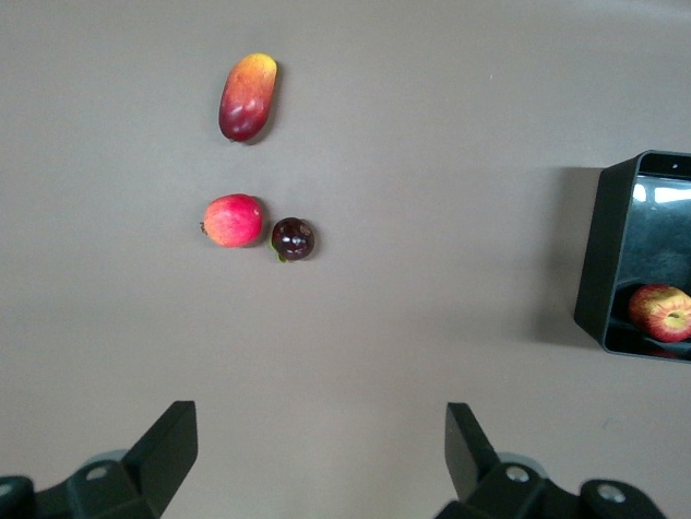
Operator: Looking at this photo, what's the depth of the box at x=606, y=261? Measure in cm.
Robot: 52.4
Operator: Which has more distance from the camera: point x=80, y=329 or point x=427, y=24?
Robot: point x=80, y=329
Operator: How far back from the lens is the loose fruits at x=233, y=221? Measure in cm.
Robot: 56.8
Operator: For this image, determine the depth of point x=533, y=124. Measure in cm.
Robot: 57.9
Operator: How far do you reckon the box at x=606, y=261 is from the loose fruits at x=233, y=221? Measure in cm.
Robot: 48.2
Operator: Distance from point x=130, y=95 to point x=427, y=24? Measure in cm.
Robot: 44.2
